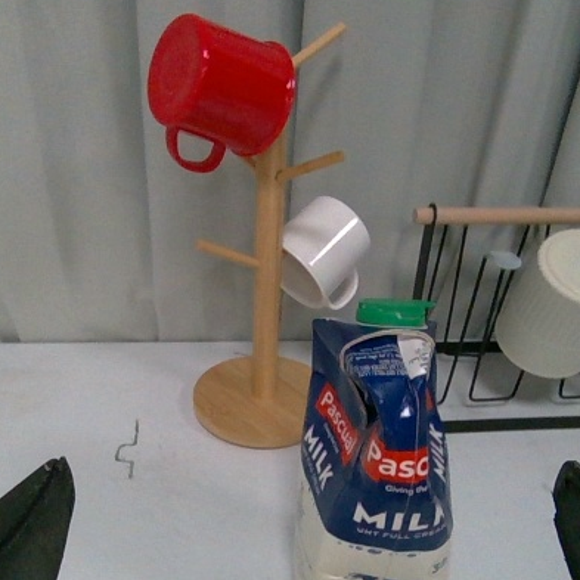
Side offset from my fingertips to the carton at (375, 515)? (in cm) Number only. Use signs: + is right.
+4.4
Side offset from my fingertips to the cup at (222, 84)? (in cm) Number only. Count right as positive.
-2.4
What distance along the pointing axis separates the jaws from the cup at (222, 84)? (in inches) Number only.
11.4
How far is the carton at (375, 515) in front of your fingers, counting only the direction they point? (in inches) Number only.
3.9
